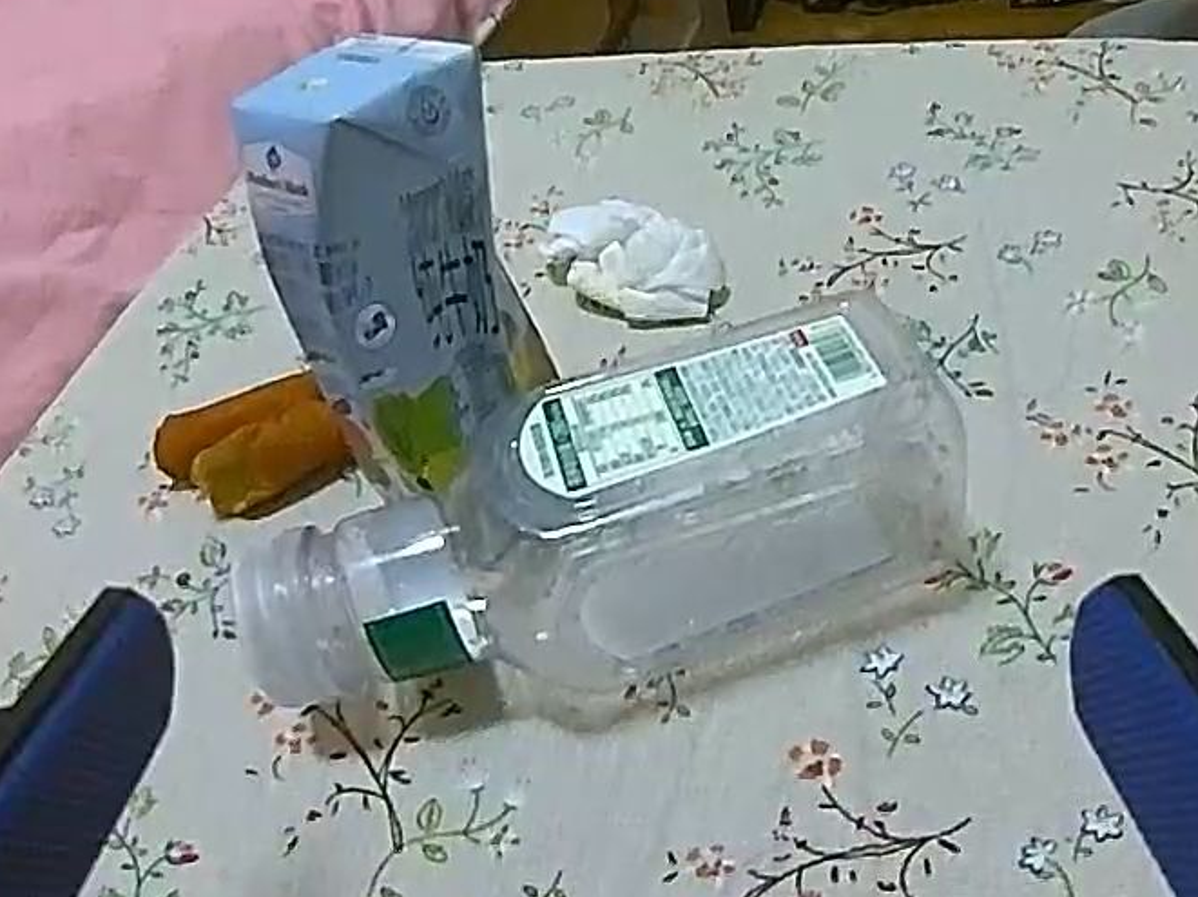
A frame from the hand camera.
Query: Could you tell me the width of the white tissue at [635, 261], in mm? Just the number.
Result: 37
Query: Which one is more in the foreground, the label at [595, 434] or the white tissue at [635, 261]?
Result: label
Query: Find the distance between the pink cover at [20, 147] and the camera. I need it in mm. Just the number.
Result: 446
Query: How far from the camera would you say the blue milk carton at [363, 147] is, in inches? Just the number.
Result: 8.9
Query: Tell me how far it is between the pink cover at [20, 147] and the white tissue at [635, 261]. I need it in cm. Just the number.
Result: 29.4
